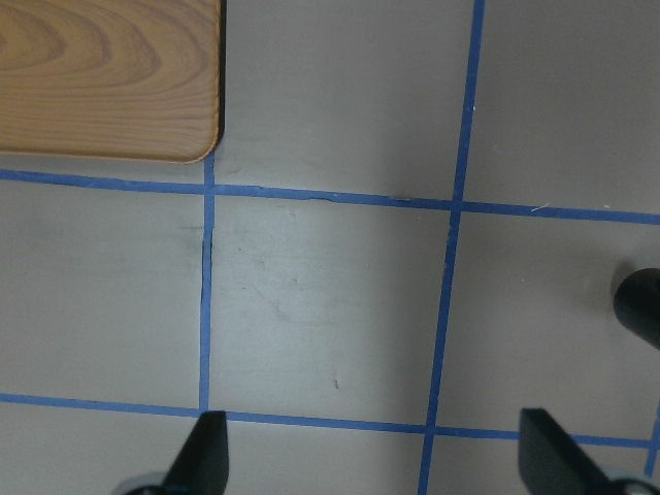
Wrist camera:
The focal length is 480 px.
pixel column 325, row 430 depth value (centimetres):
50.6
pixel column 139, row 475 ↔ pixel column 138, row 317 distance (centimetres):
18.0
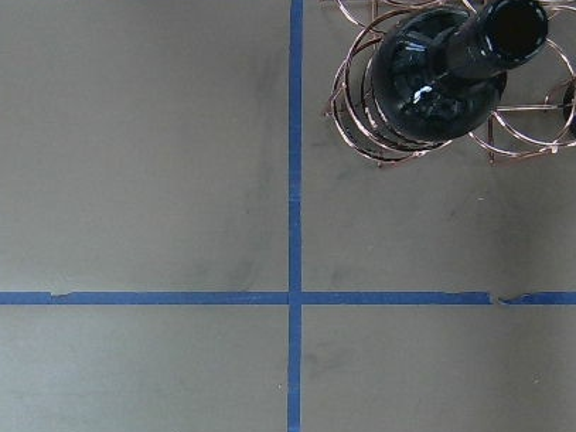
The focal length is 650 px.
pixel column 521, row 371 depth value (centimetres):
51.5
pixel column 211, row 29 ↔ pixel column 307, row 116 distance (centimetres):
9.9
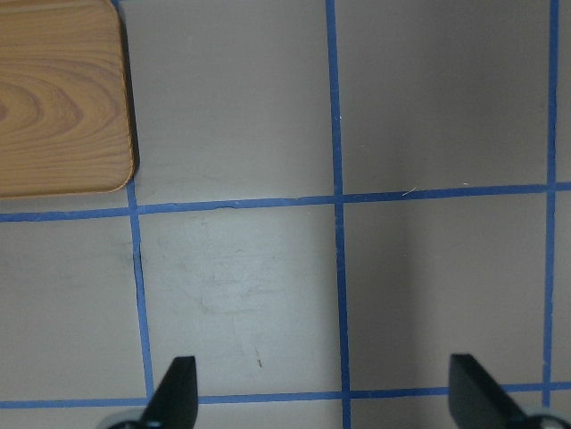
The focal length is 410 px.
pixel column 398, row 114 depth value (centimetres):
46.2
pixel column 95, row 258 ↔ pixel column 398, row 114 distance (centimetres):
39.0
